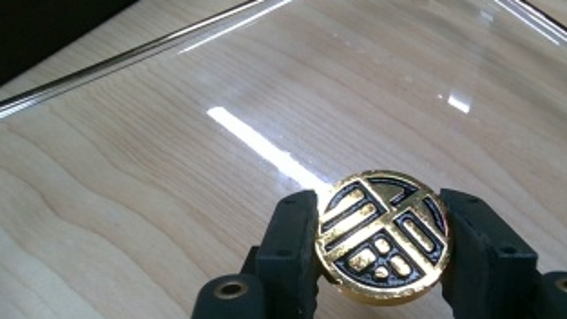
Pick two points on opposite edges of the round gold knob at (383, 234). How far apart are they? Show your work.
True size ≈ 3.1 cm
Opposite edges: (383, 171), (383, 303)
Size in pixels = 303 - 171 = 132 px
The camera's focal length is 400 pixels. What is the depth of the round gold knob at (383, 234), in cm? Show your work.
Depth = focal length · true size / size in pixels = 400 · 3.1 / 132 = 9.4 cm
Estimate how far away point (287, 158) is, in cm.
16.3
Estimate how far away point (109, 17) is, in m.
0.20
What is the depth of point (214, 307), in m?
0.06
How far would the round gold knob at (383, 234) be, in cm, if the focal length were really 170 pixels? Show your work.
Depth = focal length · true size / size in pixels = 170 · 3.1 / 132 = 4.0 cm
